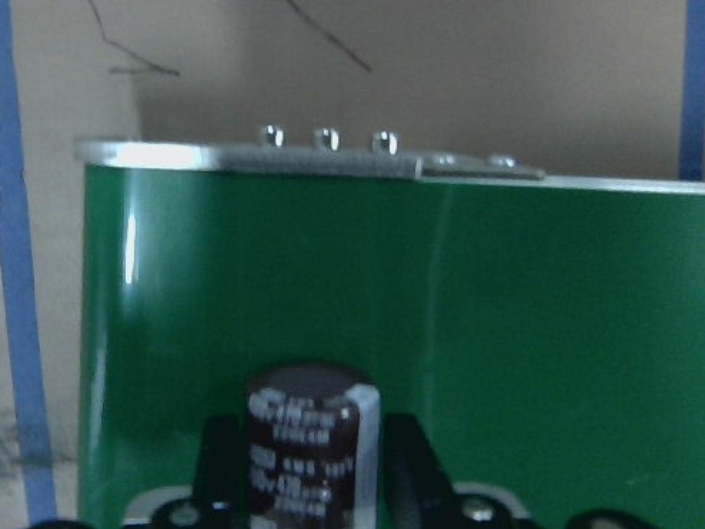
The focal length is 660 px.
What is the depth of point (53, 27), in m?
0.21
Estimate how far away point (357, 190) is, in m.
0.16
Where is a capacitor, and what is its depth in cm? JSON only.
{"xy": [313, 412], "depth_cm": 13.3}
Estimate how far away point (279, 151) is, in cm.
15.4
